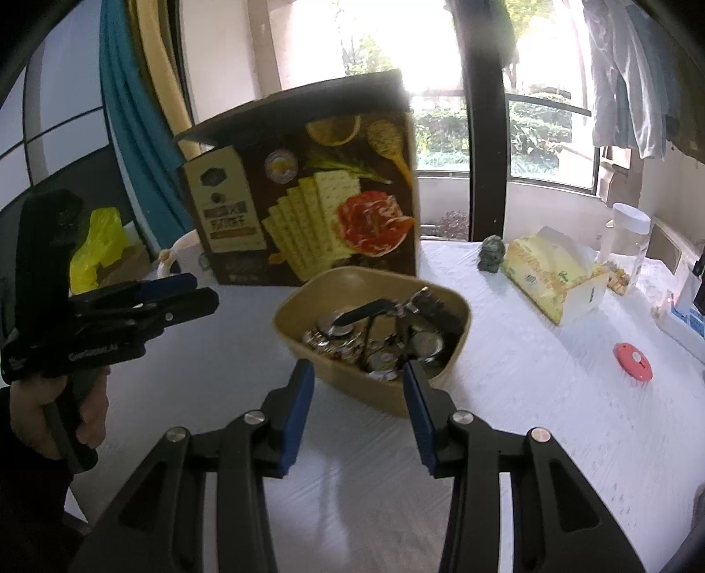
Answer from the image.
In camera coordinates, the point at (476, 214) has a depth of 48.1 centimetres.
In camera coordinates, the point at (431, 262) has a depth of 37.6 centimetres.
In camera coordinates, the point at (558, 333) has a depth of 22.6 centimetres.
In camera coordinates, the point at (303, 146) has a depth of 25.0 centimetres.
In camera coordinates, the point at (587, 277) has a depth of 20.7 centimetres.
In camera coordinates, the point at (282, 500) has a depth of 15.0 centimetres.
